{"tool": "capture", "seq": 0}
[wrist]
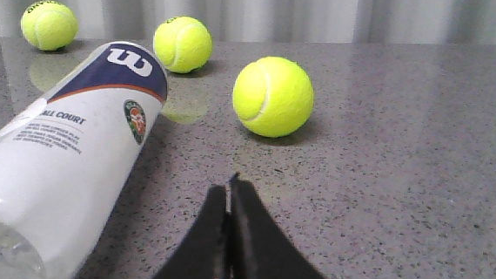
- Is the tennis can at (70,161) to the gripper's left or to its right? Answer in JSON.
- {"estimate": "left"}
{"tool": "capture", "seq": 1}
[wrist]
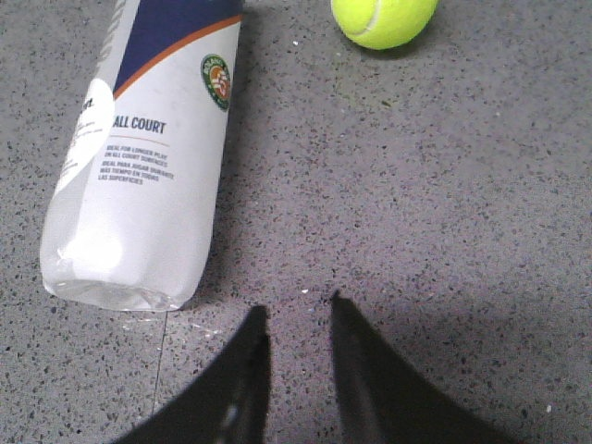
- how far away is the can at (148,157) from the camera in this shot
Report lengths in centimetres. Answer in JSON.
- {"estimate_cm": 20.3}
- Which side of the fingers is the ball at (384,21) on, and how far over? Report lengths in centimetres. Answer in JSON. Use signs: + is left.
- {"left_cm": -5.1}
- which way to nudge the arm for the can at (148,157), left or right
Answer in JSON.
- {"estimate": "left"}
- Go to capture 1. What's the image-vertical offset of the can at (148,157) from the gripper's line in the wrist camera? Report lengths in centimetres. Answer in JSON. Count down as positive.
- {"down_cm": -2.2}
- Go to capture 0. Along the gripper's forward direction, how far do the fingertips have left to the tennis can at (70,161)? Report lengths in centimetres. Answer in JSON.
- {"estimate_cm": 8.1}
